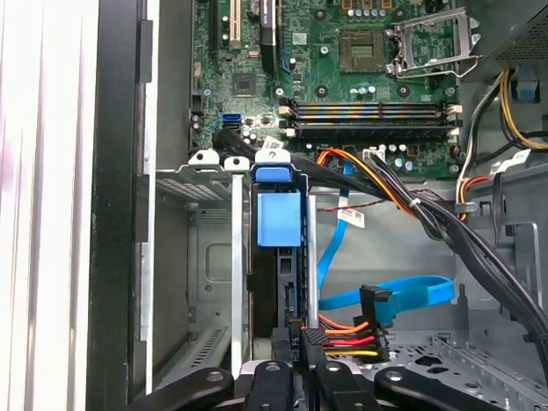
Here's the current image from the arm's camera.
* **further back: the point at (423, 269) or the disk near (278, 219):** point at (423, 269)
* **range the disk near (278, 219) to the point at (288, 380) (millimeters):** 81
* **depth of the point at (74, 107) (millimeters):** 344
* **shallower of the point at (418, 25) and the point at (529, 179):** point at (529, 179)
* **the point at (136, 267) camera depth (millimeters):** 158
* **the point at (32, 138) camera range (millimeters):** 341
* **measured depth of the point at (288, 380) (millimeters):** 104
